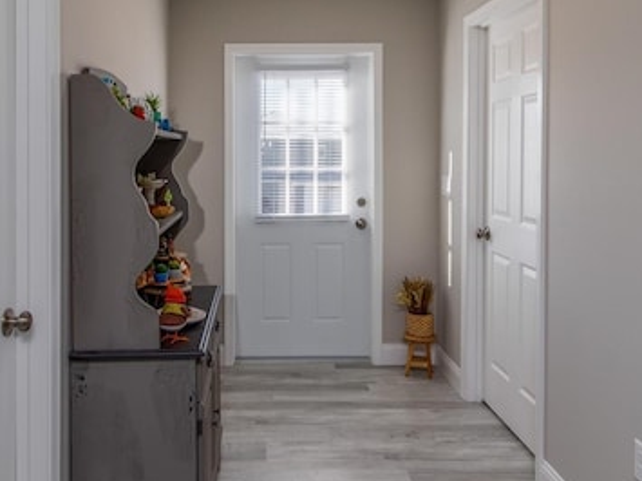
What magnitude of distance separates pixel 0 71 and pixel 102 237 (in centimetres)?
56

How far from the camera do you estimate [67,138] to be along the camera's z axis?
2.56 m

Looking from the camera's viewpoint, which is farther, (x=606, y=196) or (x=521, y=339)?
(x=521, y=339)

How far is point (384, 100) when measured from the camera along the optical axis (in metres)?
5.77

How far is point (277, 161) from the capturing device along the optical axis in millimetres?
6072

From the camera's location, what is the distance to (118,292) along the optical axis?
260 centimetres

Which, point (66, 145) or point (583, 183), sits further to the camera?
point (583, 183)

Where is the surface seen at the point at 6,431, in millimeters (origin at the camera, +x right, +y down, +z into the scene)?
(-750, 457, 2237)

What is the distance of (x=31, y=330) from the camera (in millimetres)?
2313

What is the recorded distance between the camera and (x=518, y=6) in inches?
162

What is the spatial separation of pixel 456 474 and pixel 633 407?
126 centimetres

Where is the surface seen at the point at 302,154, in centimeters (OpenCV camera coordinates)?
(-12, -56, 607)

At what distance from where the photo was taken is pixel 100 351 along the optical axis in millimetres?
2597

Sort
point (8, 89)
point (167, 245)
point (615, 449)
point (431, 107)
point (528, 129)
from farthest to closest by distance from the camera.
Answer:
point (431, 107) → point (528, 129) → point (167, 245) → point (615, 449) → point (8, 89)

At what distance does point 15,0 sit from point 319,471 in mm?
2261

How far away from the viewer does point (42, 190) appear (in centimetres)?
230

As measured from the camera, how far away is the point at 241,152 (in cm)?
602

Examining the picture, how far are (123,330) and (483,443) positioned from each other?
213cm

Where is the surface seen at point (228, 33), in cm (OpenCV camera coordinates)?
(-56, -128, 576)

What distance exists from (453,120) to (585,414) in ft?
8.51

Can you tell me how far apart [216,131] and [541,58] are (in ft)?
8.93

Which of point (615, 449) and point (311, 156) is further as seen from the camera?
point (311, 156)

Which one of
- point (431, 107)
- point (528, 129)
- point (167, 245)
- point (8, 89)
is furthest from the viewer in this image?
point (431, 107)
